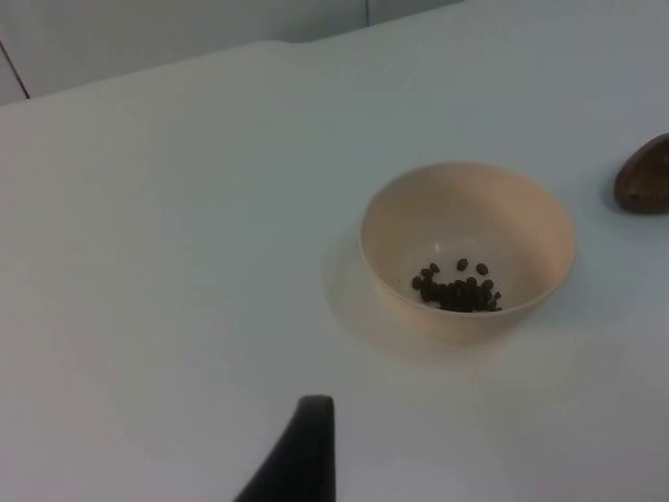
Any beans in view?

Yes

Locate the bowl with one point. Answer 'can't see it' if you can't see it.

(470,204)

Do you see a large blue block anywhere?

No

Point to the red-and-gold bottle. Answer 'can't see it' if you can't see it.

can't see it

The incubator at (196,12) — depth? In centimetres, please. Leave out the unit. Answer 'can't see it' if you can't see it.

can't see it

